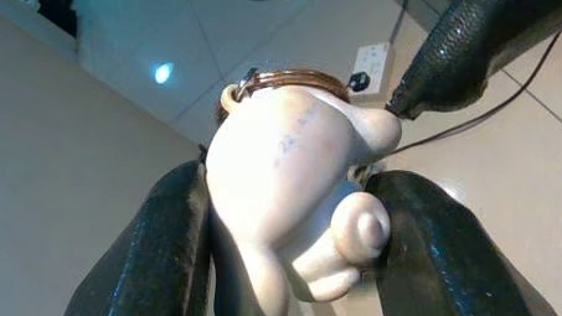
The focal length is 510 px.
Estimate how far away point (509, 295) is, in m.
0.065
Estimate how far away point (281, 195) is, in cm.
8.2
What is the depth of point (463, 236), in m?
0.074
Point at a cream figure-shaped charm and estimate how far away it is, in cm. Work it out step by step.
Location: (293, 222)
Edges: (212, 198), (388, 219)
Span in pixels = sqrt((388 - 212)^2 + (219 - 198)^2) = 177 px
Real span: about 3.0 cm
Distance from the camera = focal length * real span / span in pixels = 510 * 3.0 / 177 = 8.6 cm
